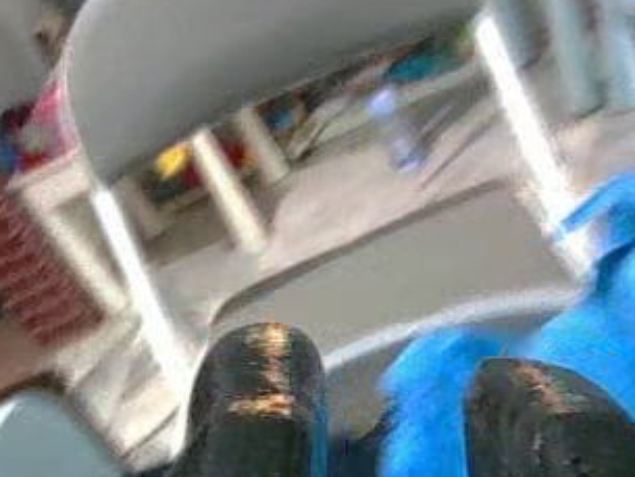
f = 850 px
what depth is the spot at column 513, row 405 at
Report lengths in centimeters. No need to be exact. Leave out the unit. 8
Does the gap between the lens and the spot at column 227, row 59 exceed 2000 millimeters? no
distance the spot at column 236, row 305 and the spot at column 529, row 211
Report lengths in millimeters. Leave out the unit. 333
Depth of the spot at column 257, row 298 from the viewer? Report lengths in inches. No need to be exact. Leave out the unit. 36
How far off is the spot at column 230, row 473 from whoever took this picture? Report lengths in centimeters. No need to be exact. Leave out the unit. 7
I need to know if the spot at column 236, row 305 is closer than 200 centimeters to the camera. yes
